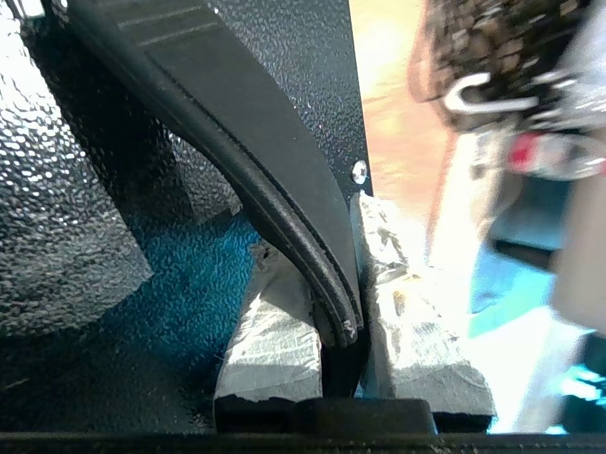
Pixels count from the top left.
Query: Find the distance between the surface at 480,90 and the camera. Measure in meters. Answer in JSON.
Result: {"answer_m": 0.628}
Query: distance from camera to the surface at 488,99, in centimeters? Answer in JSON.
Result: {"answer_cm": 63.0}
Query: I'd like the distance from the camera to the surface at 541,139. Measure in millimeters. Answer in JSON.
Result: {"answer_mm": 623}
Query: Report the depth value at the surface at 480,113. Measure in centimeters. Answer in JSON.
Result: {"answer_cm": 64.4}
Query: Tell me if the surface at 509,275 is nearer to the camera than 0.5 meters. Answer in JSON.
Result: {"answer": false}
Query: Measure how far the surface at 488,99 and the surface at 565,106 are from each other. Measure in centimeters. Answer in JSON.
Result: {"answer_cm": 11.3}
